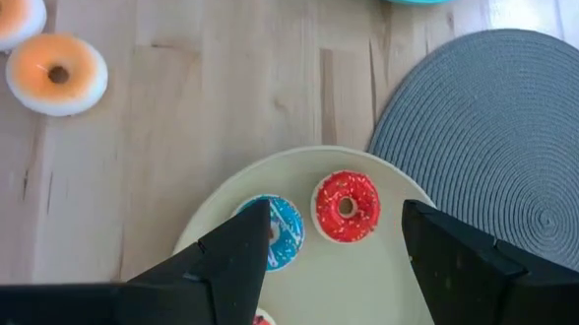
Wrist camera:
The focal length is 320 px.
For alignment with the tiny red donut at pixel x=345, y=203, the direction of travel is right.
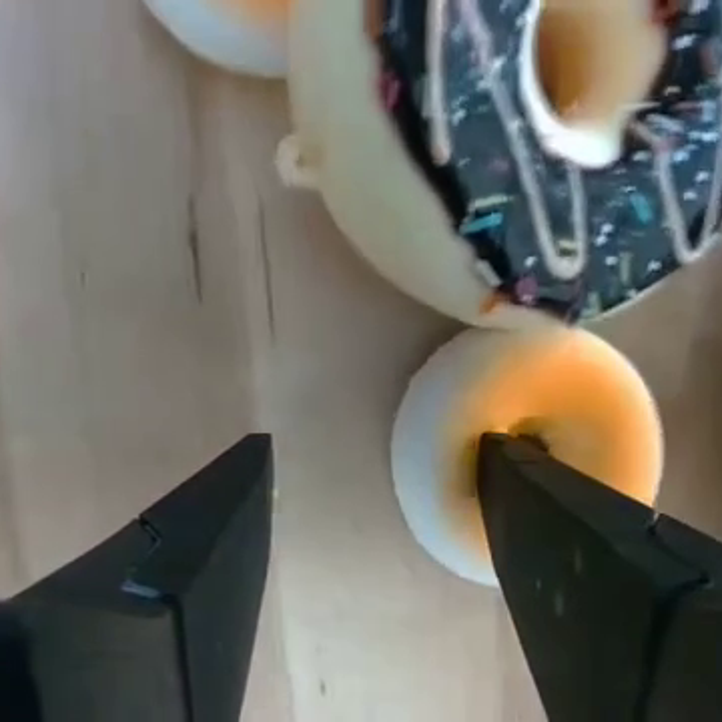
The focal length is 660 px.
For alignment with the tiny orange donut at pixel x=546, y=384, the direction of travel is right.
